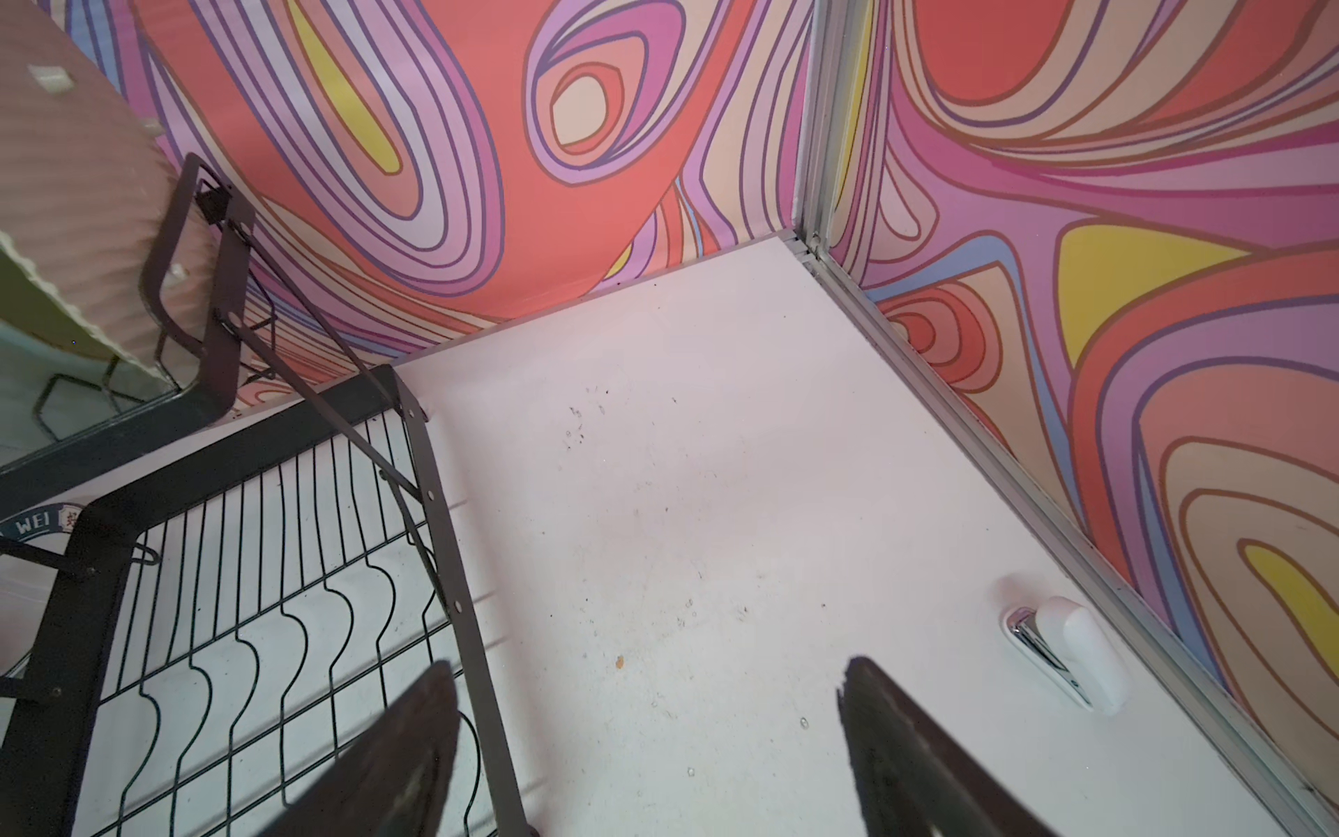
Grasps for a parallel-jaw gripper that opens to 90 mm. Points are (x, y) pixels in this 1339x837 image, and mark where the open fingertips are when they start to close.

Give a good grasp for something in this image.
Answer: [[1008, 597], [1145, 728]]

